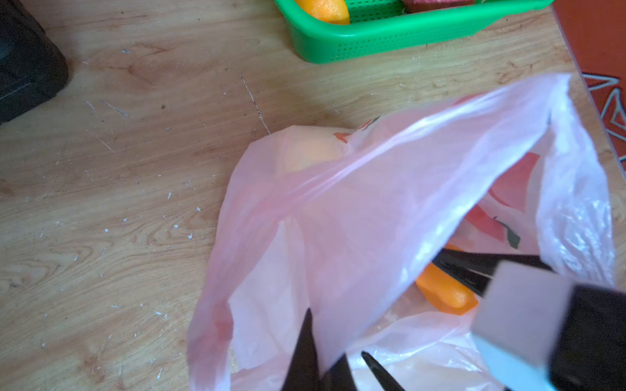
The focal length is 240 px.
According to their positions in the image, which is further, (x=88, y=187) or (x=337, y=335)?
(x=88, y=187)

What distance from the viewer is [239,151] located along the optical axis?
0.916ft

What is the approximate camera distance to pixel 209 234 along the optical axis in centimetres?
26.5

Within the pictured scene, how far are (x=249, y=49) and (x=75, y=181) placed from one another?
0.231 meters

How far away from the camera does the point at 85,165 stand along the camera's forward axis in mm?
248

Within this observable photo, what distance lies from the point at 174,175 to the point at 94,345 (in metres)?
0.167

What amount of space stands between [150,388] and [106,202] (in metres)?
0.178

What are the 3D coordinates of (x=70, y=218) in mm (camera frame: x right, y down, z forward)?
(-241, 21, 242)

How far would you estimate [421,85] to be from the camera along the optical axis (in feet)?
1.105

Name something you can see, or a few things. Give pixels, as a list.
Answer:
- plastic bag (376,200)

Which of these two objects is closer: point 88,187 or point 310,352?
point 310,352

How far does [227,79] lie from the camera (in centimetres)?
28.5

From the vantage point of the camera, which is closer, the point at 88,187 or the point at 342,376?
the point at 342,376

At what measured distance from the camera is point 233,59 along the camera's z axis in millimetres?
288

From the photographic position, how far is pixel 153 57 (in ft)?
0.888

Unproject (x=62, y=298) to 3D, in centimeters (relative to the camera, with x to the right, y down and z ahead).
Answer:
(-23.9, 9.1, 23.5)

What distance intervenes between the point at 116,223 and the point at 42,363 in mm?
126

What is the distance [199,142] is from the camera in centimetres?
27.2
